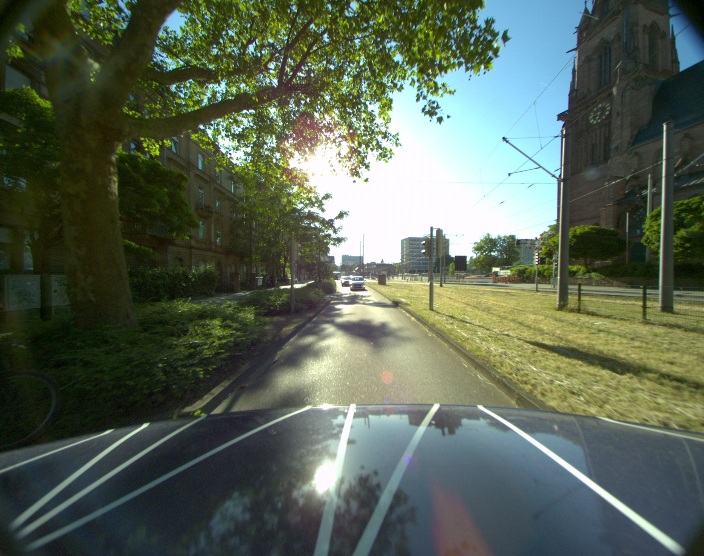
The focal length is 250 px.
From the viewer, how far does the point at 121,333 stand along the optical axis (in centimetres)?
361

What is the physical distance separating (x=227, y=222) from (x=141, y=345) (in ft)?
103

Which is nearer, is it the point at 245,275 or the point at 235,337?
the point at 235,337

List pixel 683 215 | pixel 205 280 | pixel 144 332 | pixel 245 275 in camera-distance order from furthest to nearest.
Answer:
pixel 245 275
pixel 683 215
pixel 205 280
pixel 144 332

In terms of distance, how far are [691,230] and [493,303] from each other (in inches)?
866

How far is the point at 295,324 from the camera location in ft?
27.2

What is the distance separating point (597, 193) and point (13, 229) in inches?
2670

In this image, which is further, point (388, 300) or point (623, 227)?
point (623, 227)

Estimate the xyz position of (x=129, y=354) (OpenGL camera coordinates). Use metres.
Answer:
(-2.98, -0.97, -3.29)

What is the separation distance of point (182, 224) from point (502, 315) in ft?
45.7

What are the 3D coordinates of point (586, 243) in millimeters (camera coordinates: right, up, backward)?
(27878, 4485, -29567)

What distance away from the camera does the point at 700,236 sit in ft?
63.1

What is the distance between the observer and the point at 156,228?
1167 centimetres

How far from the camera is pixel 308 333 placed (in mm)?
7139

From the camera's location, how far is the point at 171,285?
1287 cm

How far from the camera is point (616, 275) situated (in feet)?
91.2

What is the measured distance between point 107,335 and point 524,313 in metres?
11.6

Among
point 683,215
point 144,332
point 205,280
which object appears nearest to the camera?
point 144,332

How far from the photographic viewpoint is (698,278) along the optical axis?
21.3 m

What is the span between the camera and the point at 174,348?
3.57m

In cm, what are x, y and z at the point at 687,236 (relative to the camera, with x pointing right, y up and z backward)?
(2683, 351, -1985)

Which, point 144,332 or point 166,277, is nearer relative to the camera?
point 144,332

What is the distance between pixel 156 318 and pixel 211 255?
84.5 ft
